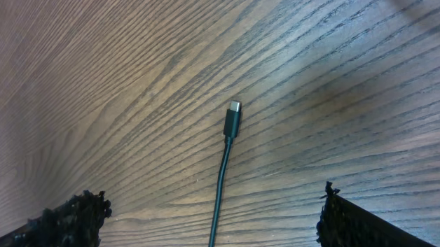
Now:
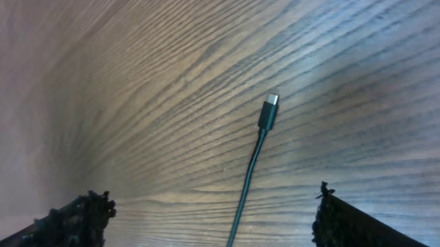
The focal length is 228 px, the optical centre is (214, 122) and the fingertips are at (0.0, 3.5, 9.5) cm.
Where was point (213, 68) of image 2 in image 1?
[177, 80]
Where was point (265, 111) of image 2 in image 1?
[228, 119]
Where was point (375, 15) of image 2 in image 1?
[320, 19]
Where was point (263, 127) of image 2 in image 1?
[229, 135]
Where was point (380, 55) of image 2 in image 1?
[330, 56]
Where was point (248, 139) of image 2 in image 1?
[216, 147]
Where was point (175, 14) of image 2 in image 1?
[136, 29]
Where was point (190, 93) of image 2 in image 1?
[157, 106]
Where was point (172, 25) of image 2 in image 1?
[134, 40]
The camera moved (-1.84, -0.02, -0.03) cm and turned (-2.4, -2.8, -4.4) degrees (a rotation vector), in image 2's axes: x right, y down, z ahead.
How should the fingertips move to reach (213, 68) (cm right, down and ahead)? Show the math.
Match in image 1: (177, 80)
Lens distortion: small
Without the rotation = (177, 80) rotated by (2.4, 2.8, 4.4) degrees = (192, 68)
Shift in x = 192 - 213 = -21 px
Pixels from centre = 192 - 214 = -22 px
Depth = (focal length × move right - pixels from centre × move ahead) / shift = (228 × (-1.84) - (-22) × (-0.03)) / (-21) = (-419.52 - 0.66) / (-21) = -420.18 / (-21) = 20.0 cm
Right of the camera = (x - centre x) × depth / focal length = (213 - 214) × 20.0 / 228 = -0.1 cm
Down from the camera = (y - centre y) × depth / focal length = (68 - 122) × 20.0 / 228 = -4.7 cm
Offset = (right, down, depth) - fingertips = (-0.1, -4.7, 20.0) - (0.0, 3.5, 9.5) = (-0.1, -8.2, 10.5) cm
Between the fingers? no
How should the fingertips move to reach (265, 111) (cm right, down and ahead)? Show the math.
Match in image 1: (228, 119)
Lens distortion: small
Without the rotation = (228, 119) rotated by (2.4, 2.8, 4.4) degrees = (240, 111)
Shift in x = 240 - 265 = -25 px
Pixels from centre = 240 - 214 = 26 px
Depth = (focal length × move right - pixels from centre × move ahead) / shift = (228 × (-1.84) - 26 × (-0.03)) / (-25) = (-419.52 - (-0.78)) / (-25) = -418.74 / (-25) = 16.7 cm
Right of the camera = (x - centre x) × depth / focal length = (265 - 214) × 16.7 / 228 = 3.7 cm
Down from the camera = (y - centre y) × depth / focal length = (111 - 122) × 16.7 / 228 = -0.8 cm
Offset = (right, down, depth) - fingertips = (3.7, -0.8, 16.7) - (0.0, 3.5, 9.5) = (3.7, -4.3, 7.2) cm
Between the fingers? no
